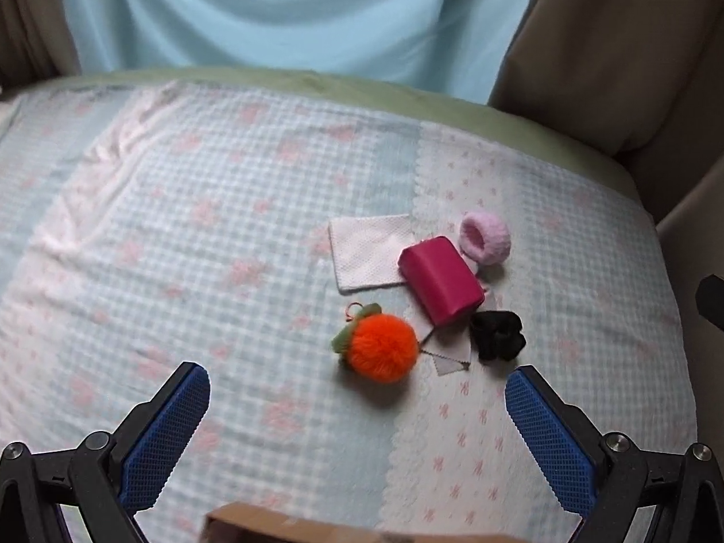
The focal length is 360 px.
Prompt: After a 180-degree roll of the camera about its lens axis, is the orange pom-pom pictured to the right or left of the black scrunchie?
Response: right

Prompt: One statement says the black scrunchie is right of the image centre; another says it is left. Which should be rejected, the second or the first?
Response: the second

